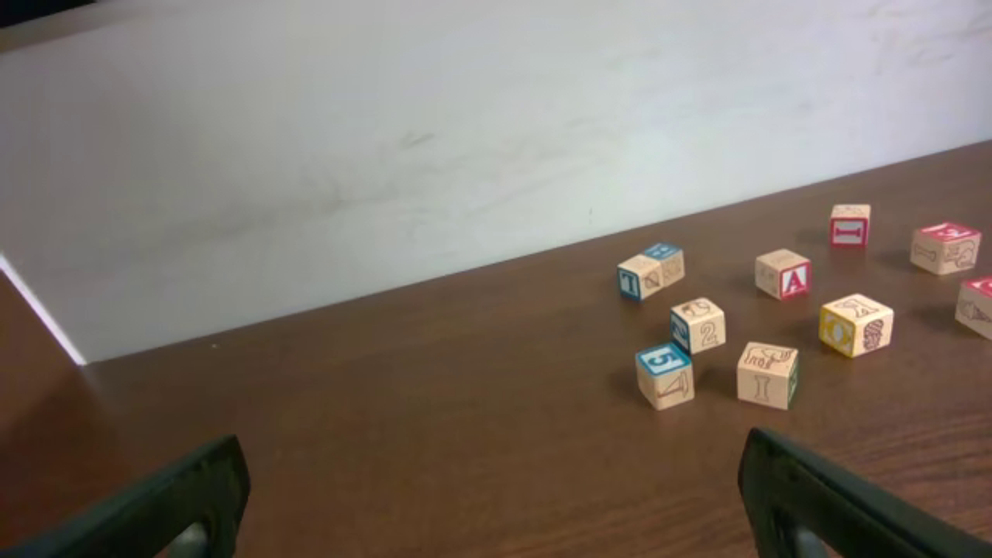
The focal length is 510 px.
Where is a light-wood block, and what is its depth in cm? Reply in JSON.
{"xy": [856, 318], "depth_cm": 34.7}
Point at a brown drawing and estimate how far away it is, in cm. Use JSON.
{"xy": [763, 357], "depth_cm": 33.3}
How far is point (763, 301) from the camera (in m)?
0.442
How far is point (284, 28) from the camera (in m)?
0.525
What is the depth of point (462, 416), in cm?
39.9
